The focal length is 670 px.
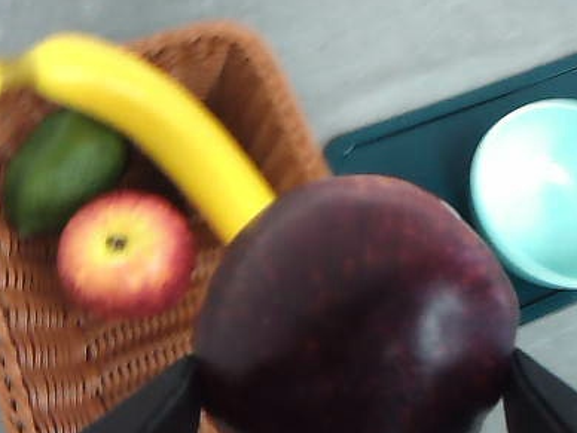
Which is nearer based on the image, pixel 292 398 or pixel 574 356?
pixel 292 398

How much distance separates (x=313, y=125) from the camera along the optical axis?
0.468 meters

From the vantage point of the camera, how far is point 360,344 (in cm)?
10.1

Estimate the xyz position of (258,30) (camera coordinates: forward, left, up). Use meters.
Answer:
(0.494, 0.022, 0.135)

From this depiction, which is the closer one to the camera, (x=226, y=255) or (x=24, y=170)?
(x=226, y=255)

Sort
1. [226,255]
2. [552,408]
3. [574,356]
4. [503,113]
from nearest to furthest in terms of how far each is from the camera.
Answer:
[552,408] → [226,255] → [574,356] → [503,113]

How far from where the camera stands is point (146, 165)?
0.428 m

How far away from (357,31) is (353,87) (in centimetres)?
4.7

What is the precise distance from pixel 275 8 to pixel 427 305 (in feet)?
1.424

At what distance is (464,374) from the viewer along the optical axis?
103 mm

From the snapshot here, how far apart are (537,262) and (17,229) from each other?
0.312 metres

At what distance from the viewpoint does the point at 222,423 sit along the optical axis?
4.50 inches

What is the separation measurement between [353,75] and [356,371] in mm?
405

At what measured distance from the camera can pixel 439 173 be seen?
1.503 ft

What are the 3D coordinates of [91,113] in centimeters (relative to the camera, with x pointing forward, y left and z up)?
(38.3, 10.7, 5.6)

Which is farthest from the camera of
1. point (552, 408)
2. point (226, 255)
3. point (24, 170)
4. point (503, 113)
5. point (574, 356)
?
point (503, 113)

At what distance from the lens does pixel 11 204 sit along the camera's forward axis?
1.290 ft

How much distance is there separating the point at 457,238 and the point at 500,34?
43.3cm

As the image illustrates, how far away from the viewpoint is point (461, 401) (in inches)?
4.09

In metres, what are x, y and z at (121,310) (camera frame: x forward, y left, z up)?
(0.360, 0.086, -0.048)

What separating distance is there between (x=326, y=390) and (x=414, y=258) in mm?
25

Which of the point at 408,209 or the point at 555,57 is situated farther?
the point at 555,57

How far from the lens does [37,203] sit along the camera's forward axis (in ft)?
1.263
